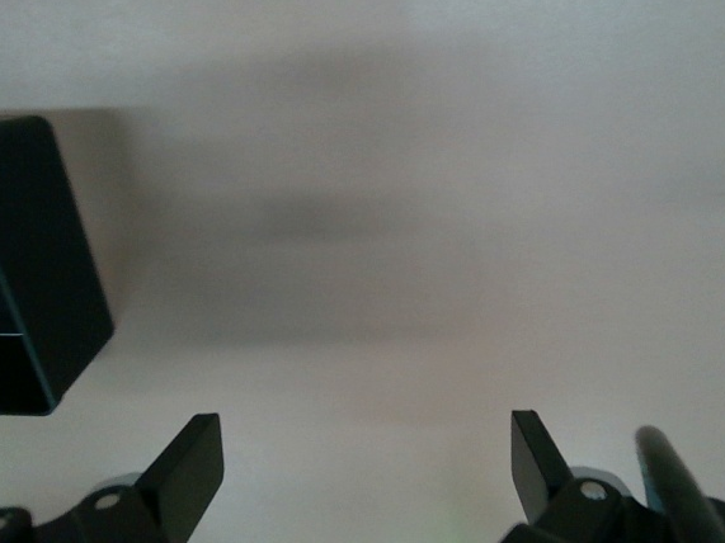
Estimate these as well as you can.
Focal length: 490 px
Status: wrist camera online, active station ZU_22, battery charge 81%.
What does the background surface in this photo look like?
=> It is a plain, pale grey or off-white surface with soft shadows across it.
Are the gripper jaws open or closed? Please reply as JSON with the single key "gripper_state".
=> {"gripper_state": "open"}
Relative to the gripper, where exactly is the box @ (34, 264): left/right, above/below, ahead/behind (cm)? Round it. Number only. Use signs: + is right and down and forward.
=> -27, -2, 22
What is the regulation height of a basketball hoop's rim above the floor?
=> The rim of a regulation basketball hoop is 10 feet, or about 3.05 metres, above the floor.
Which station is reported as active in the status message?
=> The active station is ZU_22.
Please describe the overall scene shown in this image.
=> Two black gripper jaws enter from the bottom of the view, one on the left and one on the right. A dark, box-like object is partly visible at the left edge. The rest of the view is a plain, pale surface with soft shadows.
